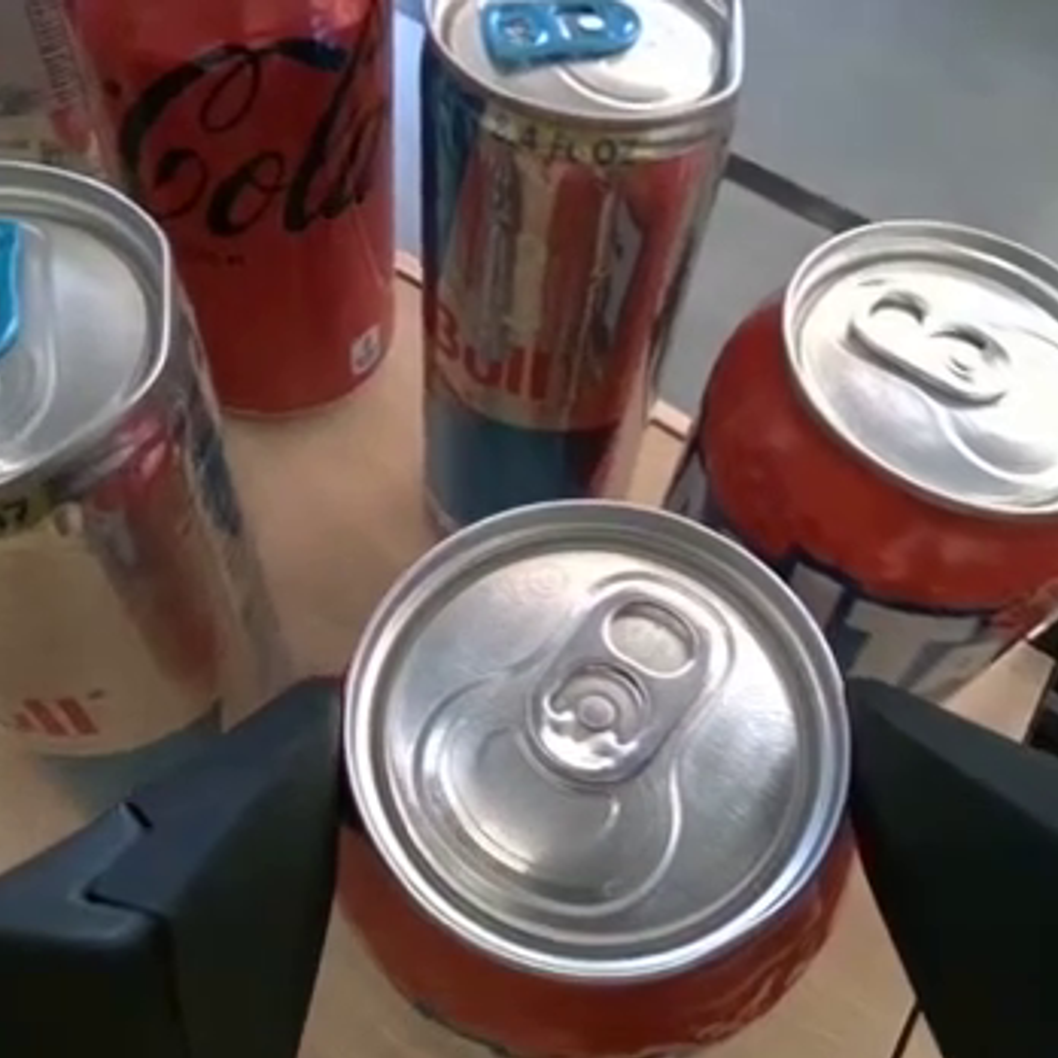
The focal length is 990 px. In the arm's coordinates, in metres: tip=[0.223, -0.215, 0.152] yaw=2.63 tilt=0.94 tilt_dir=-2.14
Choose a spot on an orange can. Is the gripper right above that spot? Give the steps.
Orange can: pixel (594, 758)
Where the gripper would land: (616, 719)
Offset right in the image ≈ -0.003 m
Offset up in the image ≈ -0.006 m
Image right, in the arm's axes = (cos(yaw), sin(yaw)) = (cos(2.63), sin(2.63)) = (-0.872, 0.490)
Image up, in the arm's axes = (-sin(yaw), cos(yaw)) = (-0.490, -0.872)
Move = offset right · image right + offset up · image up = -0.003 · (-0.872, 0.490) + (-0.006) · (-0.490, -0.872) = (0.006, 0.004) m
New position = tip + move = (0.223, -0.215) + (0.006, 0.004) = (0.229, -0.211) m
Length of the move = √(0.006² + 0.004²) = 0.007 m
Lined up (within 0.02 m)? 0.007 < 0.02, so yes
